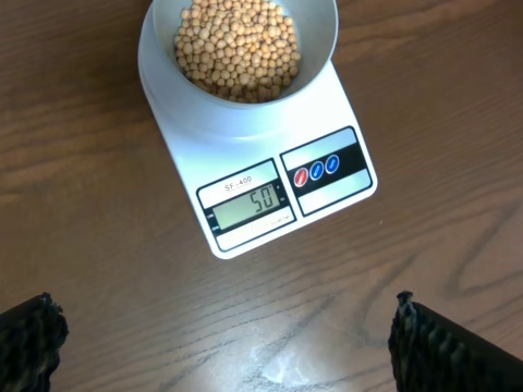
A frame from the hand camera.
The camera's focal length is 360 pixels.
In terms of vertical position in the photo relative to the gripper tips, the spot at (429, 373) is further down.
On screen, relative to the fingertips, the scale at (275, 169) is higher.
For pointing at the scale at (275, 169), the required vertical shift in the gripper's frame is down.
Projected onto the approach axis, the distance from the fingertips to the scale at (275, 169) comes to 19.5 cm.
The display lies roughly 19.4 cm from the fingertips.
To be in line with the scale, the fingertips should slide 3.6 cm right.
